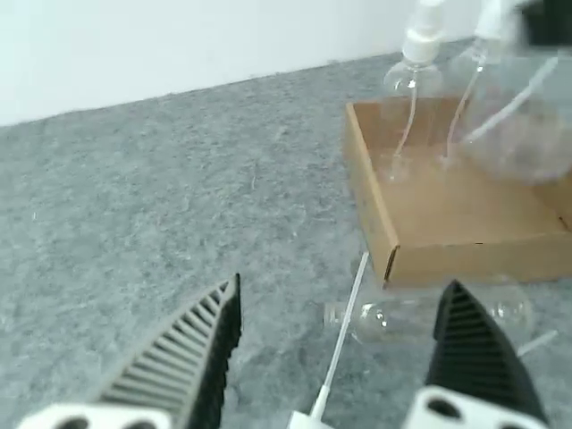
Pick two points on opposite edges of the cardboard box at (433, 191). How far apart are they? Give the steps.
True size ≈ 16.2 cm
Edge pixels: (354, 195), (533, 188)
Size in pixels = √((533 − 354)² + (195 − 188)²) = 179 px
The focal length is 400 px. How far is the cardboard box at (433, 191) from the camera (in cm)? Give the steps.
Distance from the camera = focal length × true size ÷ size in pixels = 400 × 16.2 ÷ 179 = 36.2 cm
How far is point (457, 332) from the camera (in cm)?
9.9
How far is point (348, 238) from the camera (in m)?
0.33
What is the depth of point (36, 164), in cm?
42.5
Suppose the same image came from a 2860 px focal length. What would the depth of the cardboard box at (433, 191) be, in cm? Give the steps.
Distance from the camera = focal length × true size ÷ size in pixels = 2860 × 16.2 ÷ 179 = 258.8 cm
